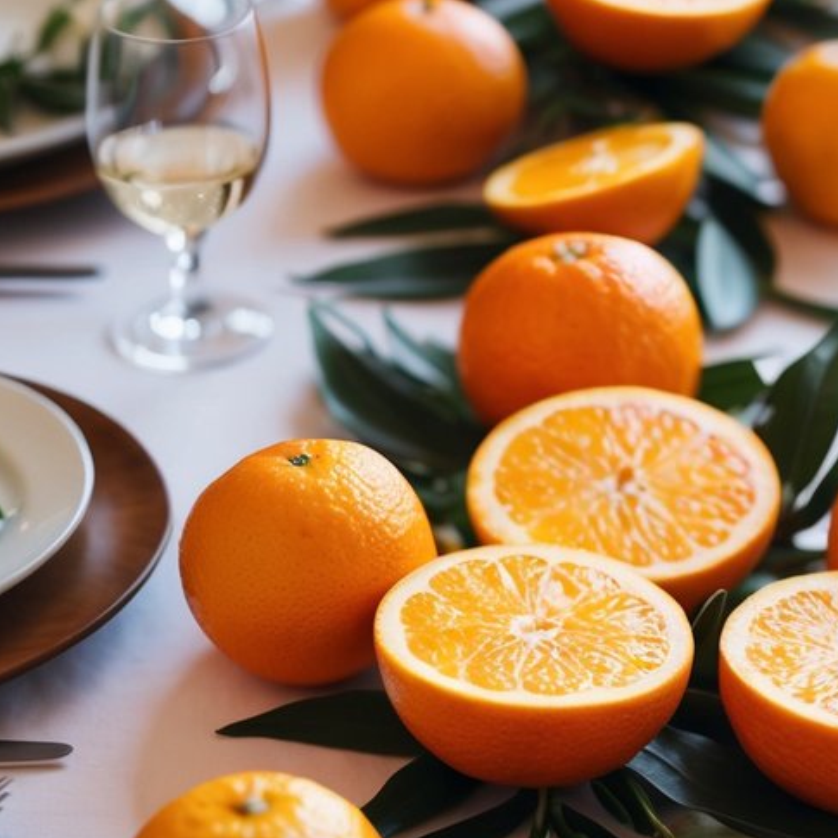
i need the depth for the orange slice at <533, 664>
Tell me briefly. The depth is 99.9 cm.
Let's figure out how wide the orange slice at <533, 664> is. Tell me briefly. About 7.2 cm, judging by the image.
